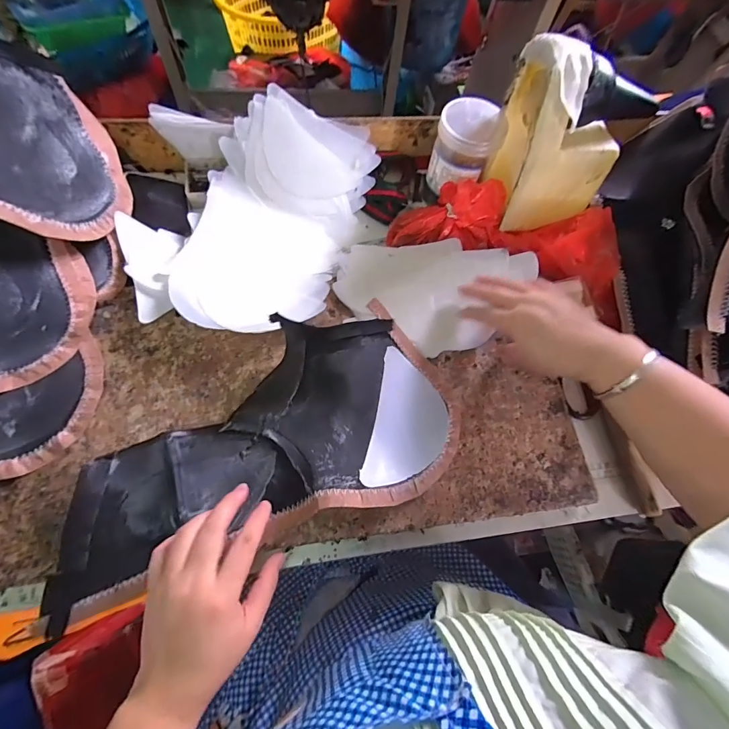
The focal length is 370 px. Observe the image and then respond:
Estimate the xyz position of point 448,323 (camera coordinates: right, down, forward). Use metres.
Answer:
(0.099, -0.049, 0.441)

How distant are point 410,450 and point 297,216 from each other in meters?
0.355

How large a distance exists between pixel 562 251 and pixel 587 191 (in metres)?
0.088

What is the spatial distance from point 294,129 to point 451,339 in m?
0.361

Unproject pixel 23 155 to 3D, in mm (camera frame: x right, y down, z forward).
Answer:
(-340, -209, 372)

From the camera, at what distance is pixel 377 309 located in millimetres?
412

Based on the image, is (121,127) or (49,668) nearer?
(121,127)

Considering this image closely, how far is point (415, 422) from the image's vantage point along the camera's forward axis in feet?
1.289

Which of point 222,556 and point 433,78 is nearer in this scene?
point 222,556

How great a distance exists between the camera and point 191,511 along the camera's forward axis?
0.327 metres

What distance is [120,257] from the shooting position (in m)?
0.444

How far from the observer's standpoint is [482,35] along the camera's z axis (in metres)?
1.512

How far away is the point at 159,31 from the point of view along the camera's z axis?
125.5 centimetres

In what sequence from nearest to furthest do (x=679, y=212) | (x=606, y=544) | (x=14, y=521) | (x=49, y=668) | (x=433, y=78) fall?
(x=14, y=521)
(x=679, y=212)
(x=606, y=544)
(x=49, y=668)
(x=433, y=78)

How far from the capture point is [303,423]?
377mm

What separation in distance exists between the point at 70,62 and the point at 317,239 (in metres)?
1.444

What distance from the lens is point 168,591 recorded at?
0.874 ft

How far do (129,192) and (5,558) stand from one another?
1.342 feet

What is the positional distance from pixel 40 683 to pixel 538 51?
140.8 cm

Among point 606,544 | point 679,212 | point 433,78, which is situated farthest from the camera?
point 433,78

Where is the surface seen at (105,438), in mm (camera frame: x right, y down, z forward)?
(-256, 73, 368)

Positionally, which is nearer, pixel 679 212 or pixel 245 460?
pixel 245 460

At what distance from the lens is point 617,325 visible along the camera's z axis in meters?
0.452
